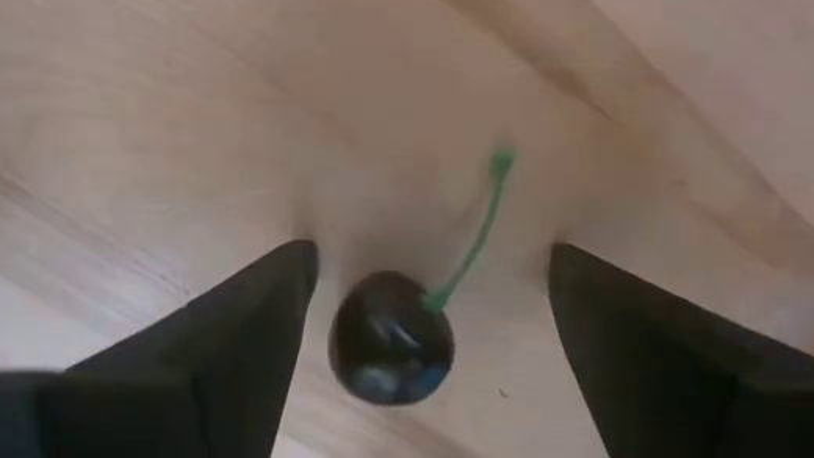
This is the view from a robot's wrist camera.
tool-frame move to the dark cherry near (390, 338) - Left by 1.0 centimeters / down by 0.8 centimeters / back by 1.6 centimeters
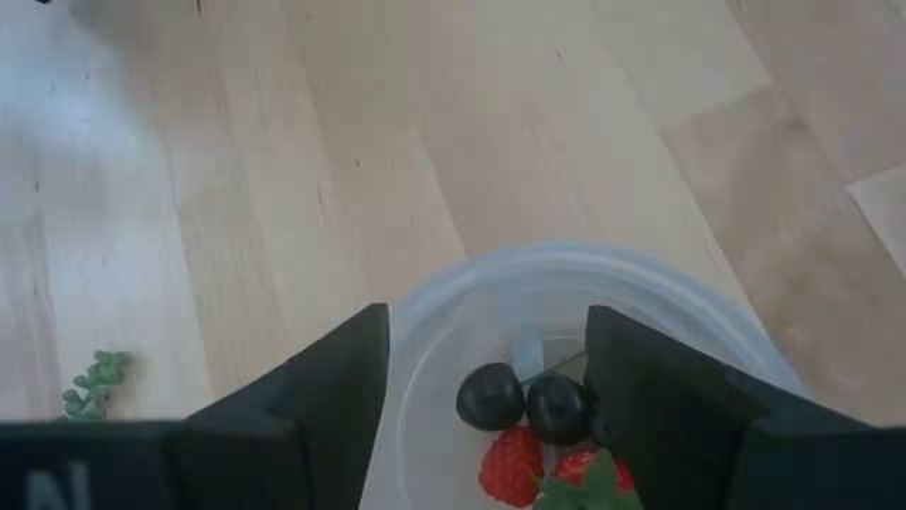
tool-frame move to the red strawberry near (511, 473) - Right by 1.0 centimeters / down by 7.1 centimeters / forward by 2.5 centimeters
